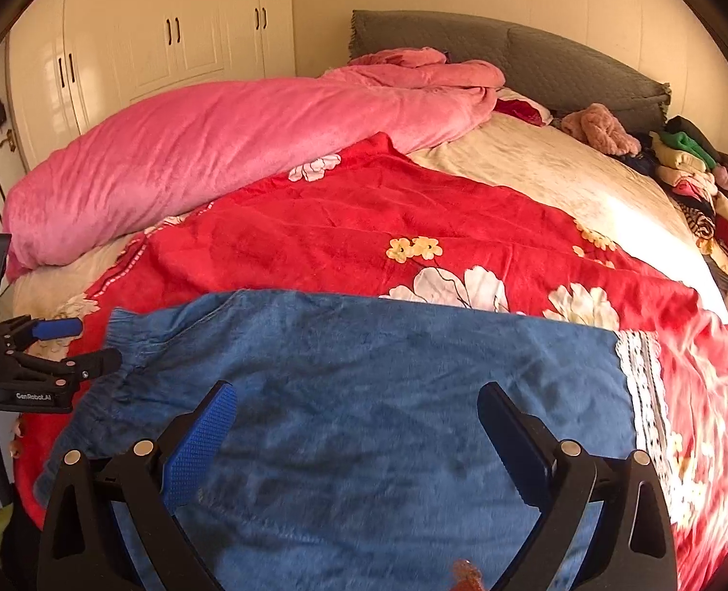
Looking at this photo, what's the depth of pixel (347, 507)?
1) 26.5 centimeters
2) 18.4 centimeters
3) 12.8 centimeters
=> 3
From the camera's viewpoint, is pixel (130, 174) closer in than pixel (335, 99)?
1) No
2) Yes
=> 2
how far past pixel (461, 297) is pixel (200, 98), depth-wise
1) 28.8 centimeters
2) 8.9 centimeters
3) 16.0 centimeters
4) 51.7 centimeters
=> 2
